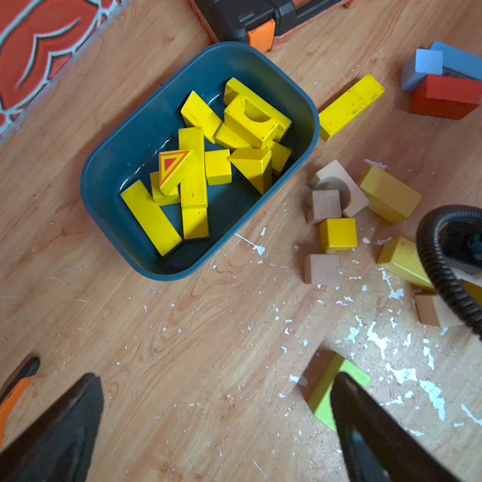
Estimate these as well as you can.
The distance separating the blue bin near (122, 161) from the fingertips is 0.29 m.
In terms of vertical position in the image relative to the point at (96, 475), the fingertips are further up.
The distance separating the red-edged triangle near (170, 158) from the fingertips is 0.23 m.
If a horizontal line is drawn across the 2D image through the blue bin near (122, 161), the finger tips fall below it.
